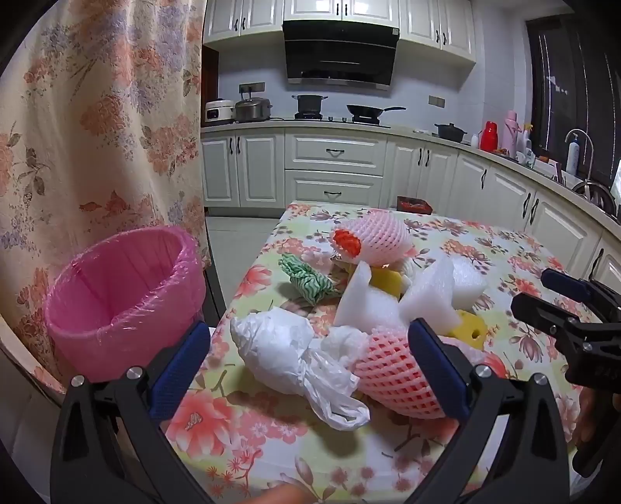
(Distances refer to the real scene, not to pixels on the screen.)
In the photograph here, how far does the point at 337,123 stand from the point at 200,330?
5.470 feet

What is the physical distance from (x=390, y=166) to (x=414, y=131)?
22.17 inches

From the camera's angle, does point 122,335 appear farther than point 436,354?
Yes

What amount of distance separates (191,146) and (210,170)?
4.459 feet

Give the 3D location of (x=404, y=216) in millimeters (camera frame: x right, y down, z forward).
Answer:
(235, -96, 556)

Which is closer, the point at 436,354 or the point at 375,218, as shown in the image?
the point at 436,354

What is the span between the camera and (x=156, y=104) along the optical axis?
1.144ft

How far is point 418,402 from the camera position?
0.139 metres

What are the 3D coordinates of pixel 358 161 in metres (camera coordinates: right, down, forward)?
(0.353, -0.672, 1.605)

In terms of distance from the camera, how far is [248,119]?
1.608 metres

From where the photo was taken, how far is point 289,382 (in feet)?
0.554

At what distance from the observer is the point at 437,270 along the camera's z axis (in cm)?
24.3

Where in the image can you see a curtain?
(97, 116)

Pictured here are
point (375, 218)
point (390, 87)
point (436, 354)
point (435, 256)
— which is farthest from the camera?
point (390, 87)

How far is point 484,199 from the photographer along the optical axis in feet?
3.813

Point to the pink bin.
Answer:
(120,298)

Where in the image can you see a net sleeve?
(392, 380)

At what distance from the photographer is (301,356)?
0.605 feet

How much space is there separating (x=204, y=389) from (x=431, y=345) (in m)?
0.212

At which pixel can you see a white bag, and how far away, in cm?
[279,349], 17.9 cm

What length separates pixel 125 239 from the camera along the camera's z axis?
31.0 centimetres
